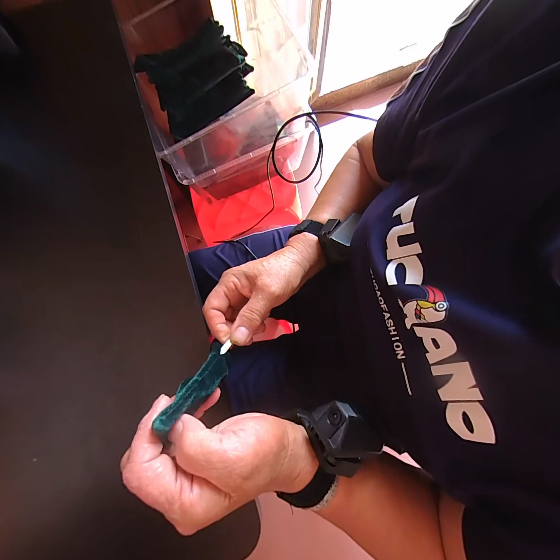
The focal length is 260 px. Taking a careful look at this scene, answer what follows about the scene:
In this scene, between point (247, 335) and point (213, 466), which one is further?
point (247, 335)

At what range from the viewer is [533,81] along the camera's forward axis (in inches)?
5.37

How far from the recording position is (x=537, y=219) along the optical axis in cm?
14.1

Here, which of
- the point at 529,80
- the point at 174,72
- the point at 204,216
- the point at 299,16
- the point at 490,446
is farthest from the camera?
the point at 299,16

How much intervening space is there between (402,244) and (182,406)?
196 mm

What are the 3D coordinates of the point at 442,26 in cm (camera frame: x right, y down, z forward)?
(116.5, -182.2, 189.3)

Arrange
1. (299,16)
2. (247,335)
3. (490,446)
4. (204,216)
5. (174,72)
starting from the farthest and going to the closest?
1. (299,16)
2. (204,216)
3. (174,72)
4. (247,335)
5. (490,446)

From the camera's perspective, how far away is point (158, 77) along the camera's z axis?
20.58 inches

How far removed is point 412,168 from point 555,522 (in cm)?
23.1

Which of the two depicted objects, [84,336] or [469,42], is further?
[84,336]

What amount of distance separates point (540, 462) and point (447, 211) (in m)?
0.149

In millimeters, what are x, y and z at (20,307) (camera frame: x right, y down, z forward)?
(-449, 48, 455)

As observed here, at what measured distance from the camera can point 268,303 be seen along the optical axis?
25.6 centimetres

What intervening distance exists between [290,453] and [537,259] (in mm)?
194

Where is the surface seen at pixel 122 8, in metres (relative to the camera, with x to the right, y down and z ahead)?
(-0.327, -0.563, 0.547)

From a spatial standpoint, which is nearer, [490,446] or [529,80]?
[529,80]

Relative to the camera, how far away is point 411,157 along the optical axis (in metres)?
0.221

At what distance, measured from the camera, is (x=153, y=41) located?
0.575m

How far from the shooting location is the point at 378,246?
0.729 feet

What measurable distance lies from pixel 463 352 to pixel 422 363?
3.3 centimetres

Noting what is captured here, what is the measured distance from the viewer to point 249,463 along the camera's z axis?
6.08 inches

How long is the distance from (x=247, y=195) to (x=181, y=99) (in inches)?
9.11

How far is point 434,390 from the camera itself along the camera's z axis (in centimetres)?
18.8
